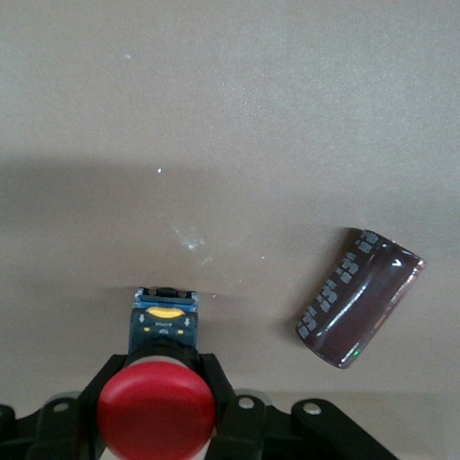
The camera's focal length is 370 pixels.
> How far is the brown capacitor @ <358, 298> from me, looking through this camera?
~6.5 inches
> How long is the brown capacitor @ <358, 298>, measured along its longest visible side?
~2.4 inches
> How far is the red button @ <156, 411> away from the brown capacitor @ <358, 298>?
~4.0 inches
